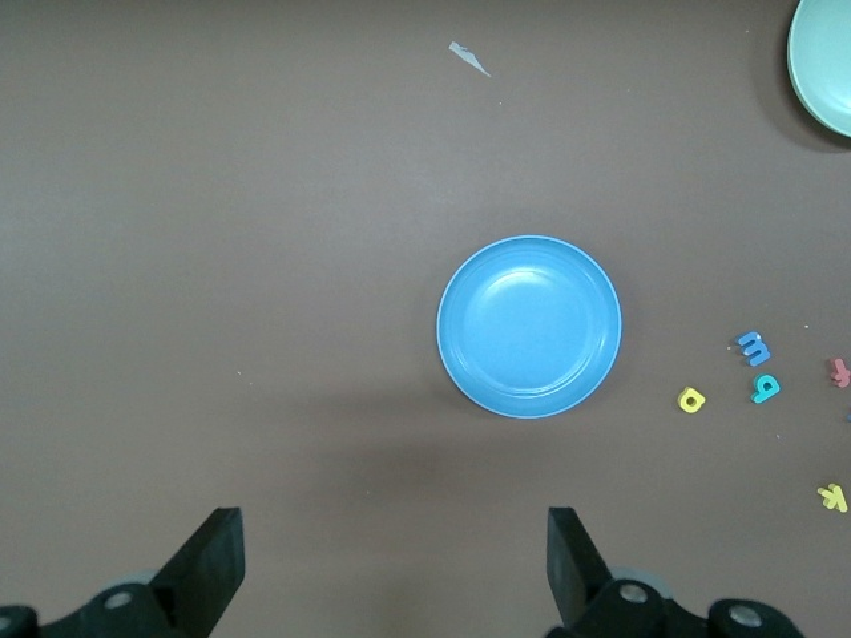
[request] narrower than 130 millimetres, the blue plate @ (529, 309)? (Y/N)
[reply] N
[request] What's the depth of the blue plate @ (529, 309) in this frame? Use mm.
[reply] 565
